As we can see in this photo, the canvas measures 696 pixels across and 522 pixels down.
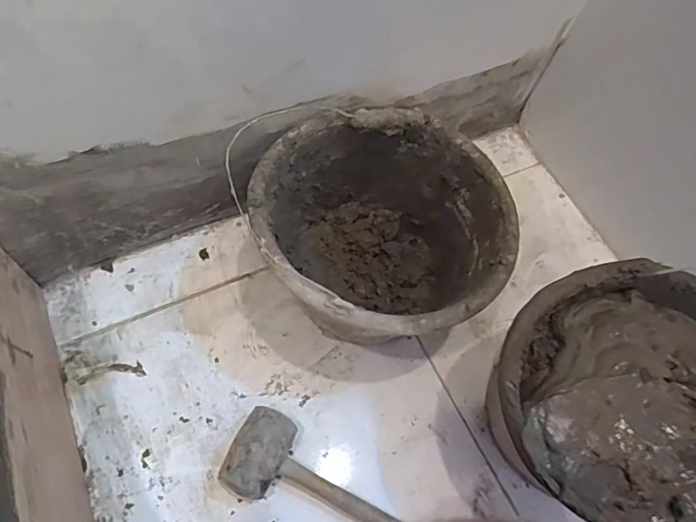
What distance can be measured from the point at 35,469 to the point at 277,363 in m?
0.289

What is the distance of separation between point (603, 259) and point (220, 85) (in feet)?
1.986

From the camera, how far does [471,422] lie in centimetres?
63.9

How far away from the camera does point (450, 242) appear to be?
664mm

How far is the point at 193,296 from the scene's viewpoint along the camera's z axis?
0.664 metres

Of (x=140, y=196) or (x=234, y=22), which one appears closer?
(x=234, y=22)

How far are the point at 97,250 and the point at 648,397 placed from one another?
64.1 centimetres

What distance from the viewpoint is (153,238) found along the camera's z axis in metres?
0.679

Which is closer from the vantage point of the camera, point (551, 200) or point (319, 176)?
point (319, 176)

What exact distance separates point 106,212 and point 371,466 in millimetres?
441

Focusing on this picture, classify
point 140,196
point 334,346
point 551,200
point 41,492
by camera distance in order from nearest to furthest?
point 41,492 → point 140,196 → point 334,346 → point 551,200

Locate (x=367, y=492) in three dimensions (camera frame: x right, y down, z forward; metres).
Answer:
(0.022, 0.274, 0.589)

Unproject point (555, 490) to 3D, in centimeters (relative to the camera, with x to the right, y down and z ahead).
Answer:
(17.6, 19.7, 43.7)

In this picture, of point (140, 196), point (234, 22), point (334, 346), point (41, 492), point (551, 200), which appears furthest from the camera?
point (551, 200)

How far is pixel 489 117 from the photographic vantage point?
0.815m

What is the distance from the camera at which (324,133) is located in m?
0.595

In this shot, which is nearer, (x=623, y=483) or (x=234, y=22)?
(x=623, y=483)

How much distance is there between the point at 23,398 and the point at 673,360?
62.2cm

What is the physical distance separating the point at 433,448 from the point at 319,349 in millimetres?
187

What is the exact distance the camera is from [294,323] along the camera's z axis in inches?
26.02

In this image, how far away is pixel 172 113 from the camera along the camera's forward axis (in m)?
0.512

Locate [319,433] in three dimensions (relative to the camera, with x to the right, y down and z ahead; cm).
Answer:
(-3.6, 21.2, 60.7)

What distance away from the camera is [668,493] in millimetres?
432
